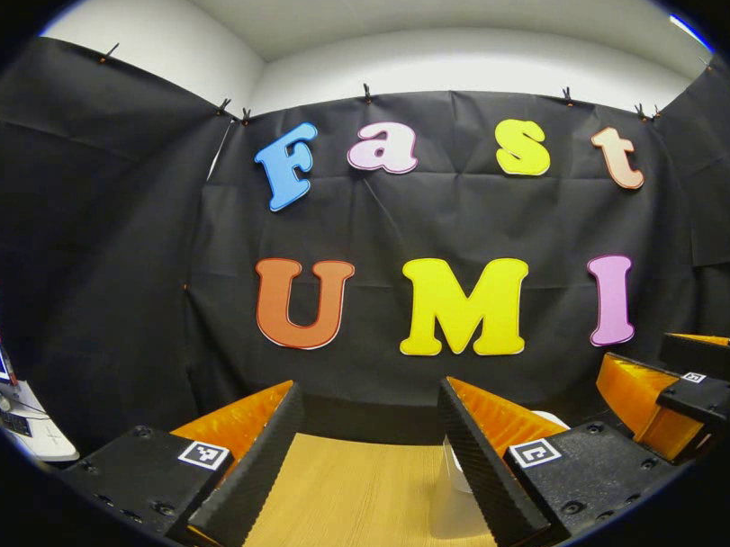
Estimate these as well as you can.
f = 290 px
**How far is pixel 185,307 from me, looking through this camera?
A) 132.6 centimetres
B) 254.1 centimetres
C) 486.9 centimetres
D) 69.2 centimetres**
D

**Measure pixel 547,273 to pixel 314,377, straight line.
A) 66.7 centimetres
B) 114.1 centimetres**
A

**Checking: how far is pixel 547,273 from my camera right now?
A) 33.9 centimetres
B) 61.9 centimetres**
B

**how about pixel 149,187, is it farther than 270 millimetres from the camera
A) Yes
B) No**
A

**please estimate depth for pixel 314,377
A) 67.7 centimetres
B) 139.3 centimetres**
A

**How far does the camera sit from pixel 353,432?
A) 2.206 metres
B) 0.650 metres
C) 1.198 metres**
B

